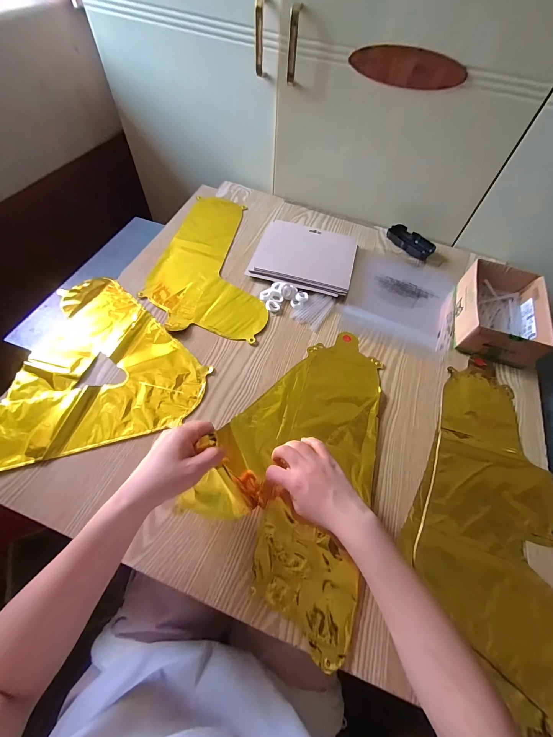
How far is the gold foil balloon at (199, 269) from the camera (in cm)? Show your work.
Endpoints: (216, 197), (216, 334)
True size ≈ 28.6 cm
Size in pixels = 334 - 197 = 137 px
Focal length ≈ 300 px
Distance from the camera = focal length × true size / size in pixels = 300 × 28.6 / 137 = 62.6 cm
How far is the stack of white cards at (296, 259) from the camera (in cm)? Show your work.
Endpoints: (255, 248), (352, 272)
True size ≈ 21.1 cm
Size in pixels = √((352 - 255)² + (272 - 248)²) = 100 px
Distance from the camera = focal length × true size / size in pixels = 300 × 21.1 / 100 = 63.3 cm
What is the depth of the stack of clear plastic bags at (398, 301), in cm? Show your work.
Endpoints: (346, 298), (441, 324)
True size ≈ 20.0 cm
Size in pixels = √((441 - 346)² + (324 - 298)²) = 98 px
Distance from the camera = focal length × true size / size in pixels = 300 × 20.0 / 98 = 61.2 cm
